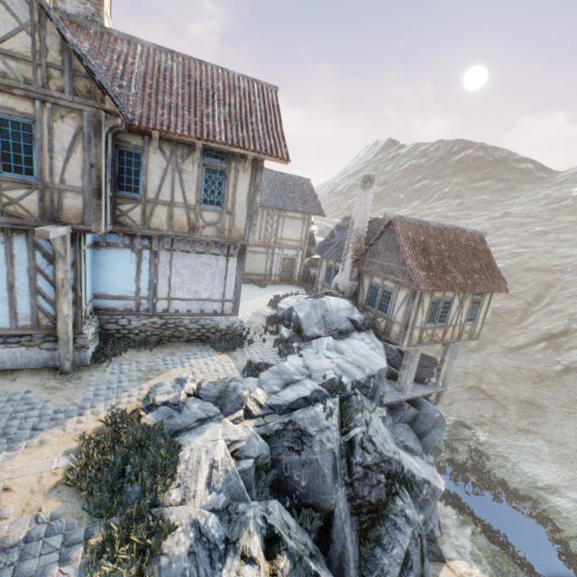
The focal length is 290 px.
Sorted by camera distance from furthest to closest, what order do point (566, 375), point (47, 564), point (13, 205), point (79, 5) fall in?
point (566, 375), point (79, 5), point (13, 205), point (47, 564)

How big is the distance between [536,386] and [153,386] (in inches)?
1327

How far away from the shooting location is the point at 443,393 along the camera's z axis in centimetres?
1688

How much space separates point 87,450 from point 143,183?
7.12 meters

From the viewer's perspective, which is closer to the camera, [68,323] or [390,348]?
[68,323]

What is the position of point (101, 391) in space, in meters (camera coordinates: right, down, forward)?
(-4.93, 2.72, 7.60)

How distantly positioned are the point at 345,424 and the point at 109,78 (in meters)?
12.1

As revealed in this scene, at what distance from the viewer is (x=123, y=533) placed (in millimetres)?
4293

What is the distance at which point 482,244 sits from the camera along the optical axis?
55.7ft

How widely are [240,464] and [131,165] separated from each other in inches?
338

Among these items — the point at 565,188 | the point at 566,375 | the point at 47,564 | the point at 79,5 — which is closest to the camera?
the point at 47,564

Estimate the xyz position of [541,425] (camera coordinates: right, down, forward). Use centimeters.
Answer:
(2085, 1126, 2378)

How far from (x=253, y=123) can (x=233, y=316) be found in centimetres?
711

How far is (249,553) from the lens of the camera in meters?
4.12

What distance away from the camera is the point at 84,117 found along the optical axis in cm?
698

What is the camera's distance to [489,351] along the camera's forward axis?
32.0 m

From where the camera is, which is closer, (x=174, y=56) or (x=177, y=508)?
(x=177, y=508)

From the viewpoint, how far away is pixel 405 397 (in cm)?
1526

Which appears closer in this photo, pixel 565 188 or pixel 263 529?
pixel 263 529

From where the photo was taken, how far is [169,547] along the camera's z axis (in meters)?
4.27

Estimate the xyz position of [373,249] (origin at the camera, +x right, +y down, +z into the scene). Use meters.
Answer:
(4.55, -2.09, 15.39)

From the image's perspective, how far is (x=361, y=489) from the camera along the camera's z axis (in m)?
7.88

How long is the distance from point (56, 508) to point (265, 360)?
6675 mm
